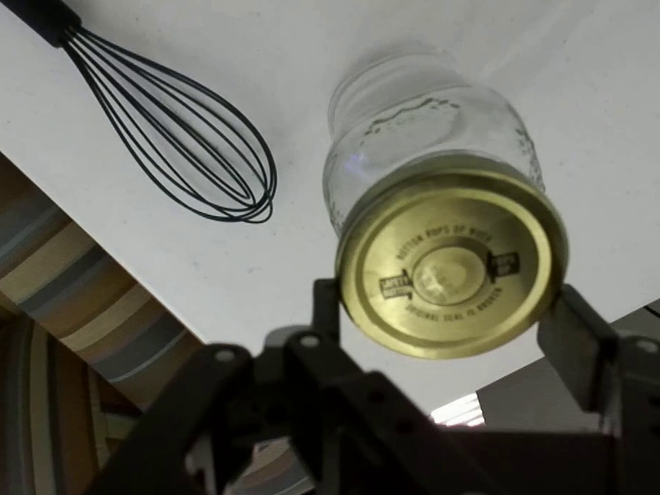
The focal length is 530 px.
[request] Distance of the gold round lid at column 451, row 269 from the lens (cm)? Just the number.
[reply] 15.0
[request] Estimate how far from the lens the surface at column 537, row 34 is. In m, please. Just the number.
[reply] 0.298
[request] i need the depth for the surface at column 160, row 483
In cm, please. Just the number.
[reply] 8.1
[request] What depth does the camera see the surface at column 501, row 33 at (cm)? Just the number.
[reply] 29.8
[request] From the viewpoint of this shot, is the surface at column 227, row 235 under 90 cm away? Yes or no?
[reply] yes
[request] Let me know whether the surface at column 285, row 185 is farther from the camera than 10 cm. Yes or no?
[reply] yes
